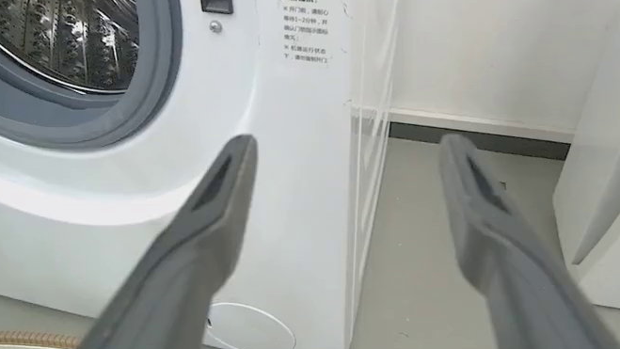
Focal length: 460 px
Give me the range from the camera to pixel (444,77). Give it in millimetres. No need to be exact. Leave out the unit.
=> 853
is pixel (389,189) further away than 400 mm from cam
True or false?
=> True
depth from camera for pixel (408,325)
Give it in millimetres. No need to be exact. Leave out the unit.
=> 661
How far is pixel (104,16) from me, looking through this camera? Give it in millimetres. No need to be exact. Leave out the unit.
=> 710
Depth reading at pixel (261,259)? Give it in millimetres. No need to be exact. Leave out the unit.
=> 466
